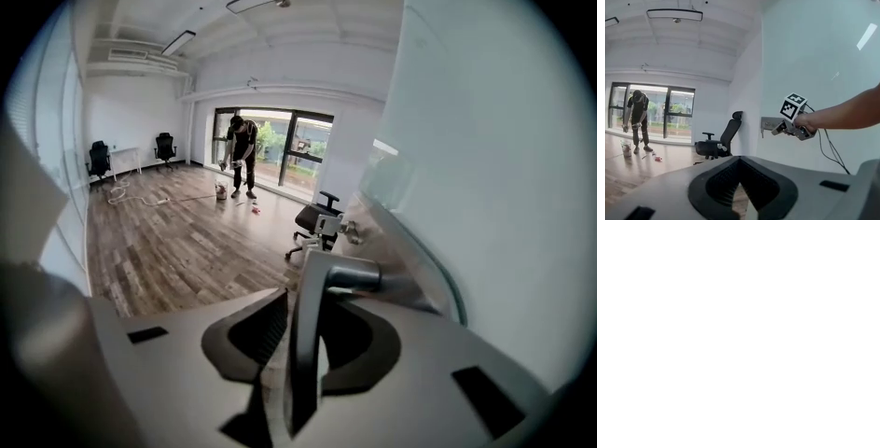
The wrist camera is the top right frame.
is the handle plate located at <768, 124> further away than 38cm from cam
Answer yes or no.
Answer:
Yes.
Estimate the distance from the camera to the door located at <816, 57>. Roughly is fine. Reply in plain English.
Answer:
That's 36cm.
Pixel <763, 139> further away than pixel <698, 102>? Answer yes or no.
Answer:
No.
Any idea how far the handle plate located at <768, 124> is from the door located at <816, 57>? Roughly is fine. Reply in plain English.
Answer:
My estimate is 46cm.
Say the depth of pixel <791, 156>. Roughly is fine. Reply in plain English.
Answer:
It's roughly 43cm from the lens.
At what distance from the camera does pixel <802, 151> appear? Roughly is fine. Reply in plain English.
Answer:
I'd estimate 39cm.
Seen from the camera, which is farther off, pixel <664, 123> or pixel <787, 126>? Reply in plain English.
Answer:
Pixel <664, 123>, it's more distant.
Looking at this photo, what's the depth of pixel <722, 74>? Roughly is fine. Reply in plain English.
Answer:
278cm from the camera.
